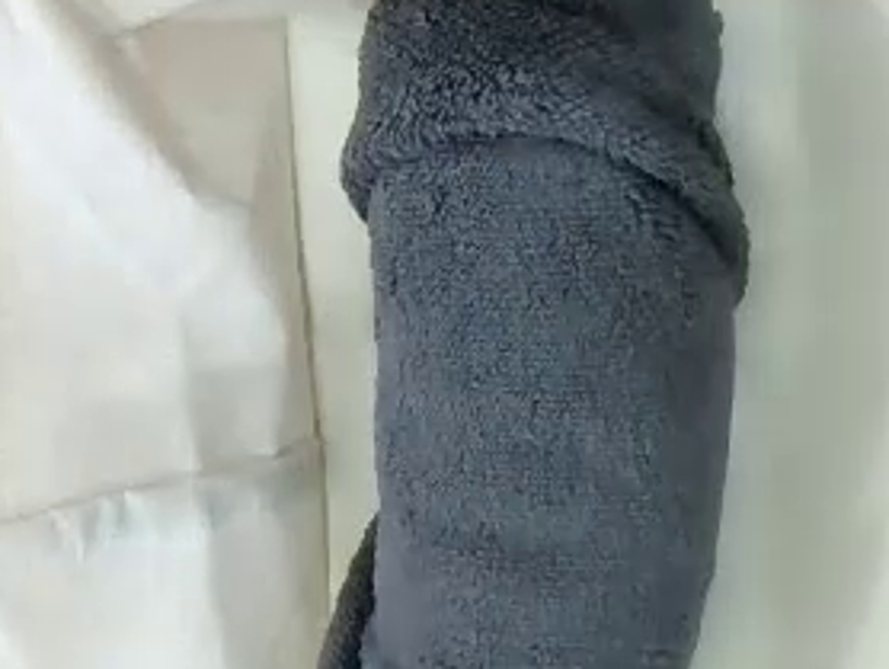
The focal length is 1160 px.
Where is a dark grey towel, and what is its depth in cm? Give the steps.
Position in the image: (542, 398)
Endpoints: (380, 371), (734, 389)
Size in the image = √((734 − 380)² + (389 − 371)²) = 354 px
Real size ≈ 6.8 cm
Distance = focal length × real size ÷ size in the image = 1160 × 6.8 ÷ 354 = 22.3 cm
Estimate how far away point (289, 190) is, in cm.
30.3
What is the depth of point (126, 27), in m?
0.25
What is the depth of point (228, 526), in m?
0.29
